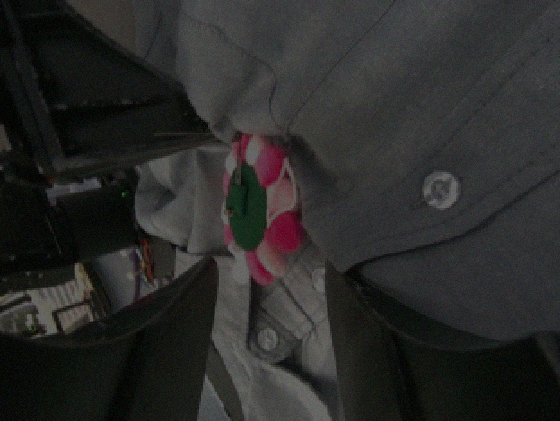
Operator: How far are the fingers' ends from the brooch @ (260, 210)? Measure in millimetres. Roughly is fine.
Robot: ~23 millimeters
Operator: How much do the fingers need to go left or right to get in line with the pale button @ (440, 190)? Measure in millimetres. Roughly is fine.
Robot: right: 51 millimeters
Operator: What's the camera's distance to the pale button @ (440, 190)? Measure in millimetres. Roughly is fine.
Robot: ~102 millimeters
